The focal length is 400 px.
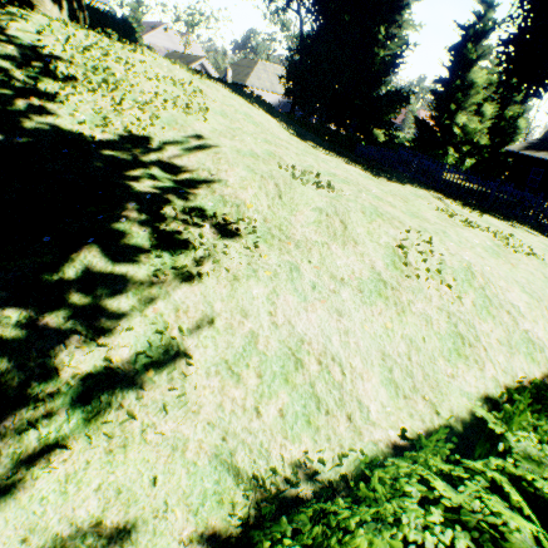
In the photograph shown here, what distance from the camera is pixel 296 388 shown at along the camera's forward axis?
15.6 feet

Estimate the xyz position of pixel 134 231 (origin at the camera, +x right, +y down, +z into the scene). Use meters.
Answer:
(-1.86, -0.60, 5.64)

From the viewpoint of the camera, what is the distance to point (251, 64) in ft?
217

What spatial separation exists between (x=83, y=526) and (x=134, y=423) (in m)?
0.89

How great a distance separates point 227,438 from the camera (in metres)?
4.16

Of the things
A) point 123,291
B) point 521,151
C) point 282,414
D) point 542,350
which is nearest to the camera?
point 282,414

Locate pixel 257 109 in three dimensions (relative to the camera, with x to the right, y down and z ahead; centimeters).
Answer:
(-53, -575, 1373)

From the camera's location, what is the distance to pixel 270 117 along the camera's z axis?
1392 cm

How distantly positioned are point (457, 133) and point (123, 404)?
4056 centimetres

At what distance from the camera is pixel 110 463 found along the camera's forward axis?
375cm

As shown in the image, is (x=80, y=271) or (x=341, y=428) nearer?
(x=341, y=428)

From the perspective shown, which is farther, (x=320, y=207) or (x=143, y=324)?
(x=320, y=207)

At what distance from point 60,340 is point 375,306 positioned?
396cm

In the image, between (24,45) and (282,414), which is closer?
(282,414)

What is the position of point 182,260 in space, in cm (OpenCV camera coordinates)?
(-119, -20, 549)

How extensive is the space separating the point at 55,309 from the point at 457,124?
41.6 m

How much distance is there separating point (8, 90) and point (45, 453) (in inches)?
268

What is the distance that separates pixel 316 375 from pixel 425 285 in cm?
274

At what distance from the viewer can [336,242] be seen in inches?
260

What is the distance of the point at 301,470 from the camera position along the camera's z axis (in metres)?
4.14

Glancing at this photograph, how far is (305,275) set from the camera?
591cm

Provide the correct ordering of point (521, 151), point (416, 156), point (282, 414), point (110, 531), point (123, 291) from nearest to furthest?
point (110, 531) → point (282, 414) → point (123, 291) → point (416, 156) → point (521, 151)

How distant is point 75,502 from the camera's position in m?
3.46
